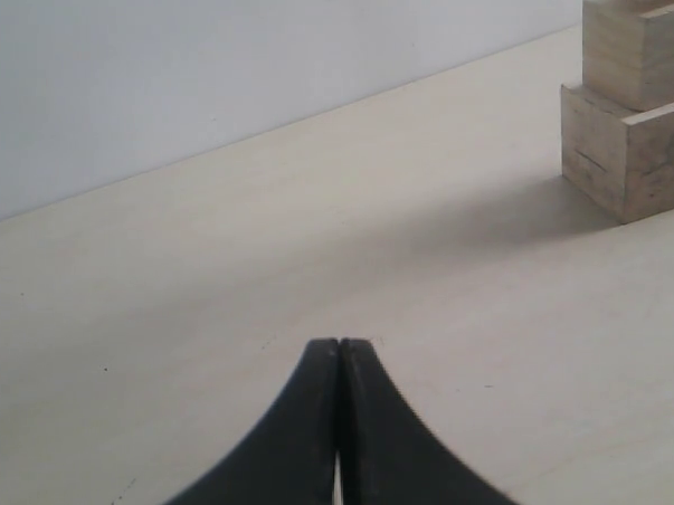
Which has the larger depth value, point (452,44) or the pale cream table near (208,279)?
Farther: point (452,44)
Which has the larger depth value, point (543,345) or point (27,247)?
Farther: point (27,247)
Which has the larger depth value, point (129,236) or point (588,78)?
Farther: point (129,236)
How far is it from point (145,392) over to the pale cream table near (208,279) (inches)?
~4.3 inches
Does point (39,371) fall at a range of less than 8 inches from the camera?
Nope
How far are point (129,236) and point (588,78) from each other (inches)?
16.9 inches
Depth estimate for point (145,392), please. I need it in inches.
Looks like 14.8 inches.
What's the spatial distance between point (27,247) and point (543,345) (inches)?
20.5 inches or so.
